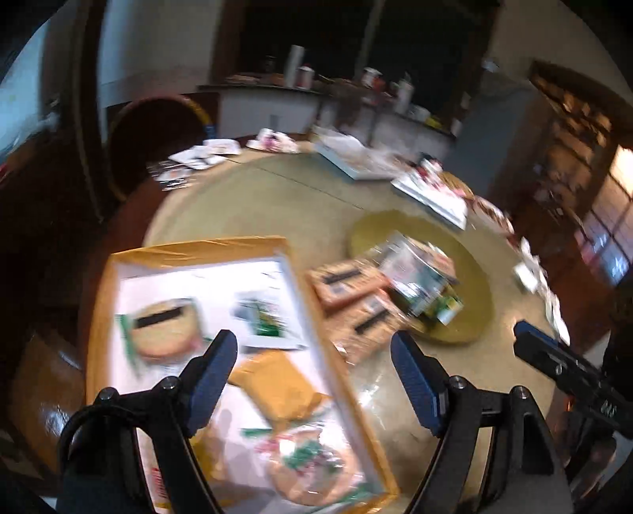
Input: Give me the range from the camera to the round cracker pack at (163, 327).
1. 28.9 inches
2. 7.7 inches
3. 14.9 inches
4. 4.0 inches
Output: 2
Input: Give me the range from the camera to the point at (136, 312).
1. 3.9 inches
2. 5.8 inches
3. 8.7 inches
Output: 3
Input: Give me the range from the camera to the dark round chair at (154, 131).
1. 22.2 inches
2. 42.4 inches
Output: 2
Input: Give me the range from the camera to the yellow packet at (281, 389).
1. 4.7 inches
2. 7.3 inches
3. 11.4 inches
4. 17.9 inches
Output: 2
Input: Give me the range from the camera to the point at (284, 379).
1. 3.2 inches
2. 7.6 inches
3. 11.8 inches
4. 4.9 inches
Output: 2
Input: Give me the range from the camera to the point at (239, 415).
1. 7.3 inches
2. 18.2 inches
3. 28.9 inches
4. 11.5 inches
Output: 1
